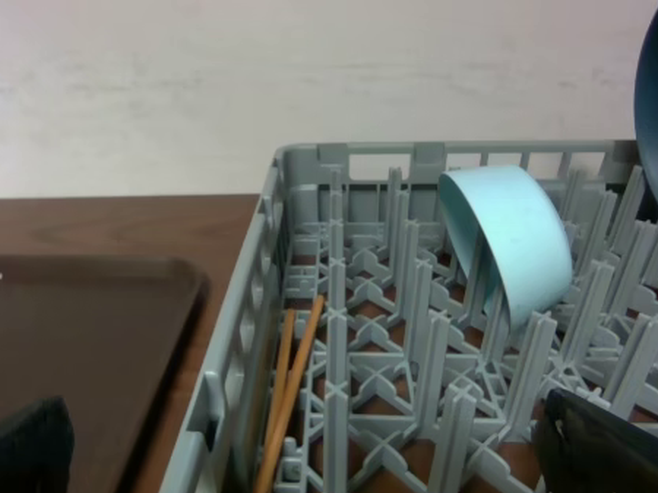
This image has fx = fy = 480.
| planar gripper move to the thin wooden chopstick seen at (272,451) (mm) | left: 13, then down: 131 |
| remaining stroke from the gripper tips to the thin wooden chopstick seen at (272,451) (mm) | 120 |
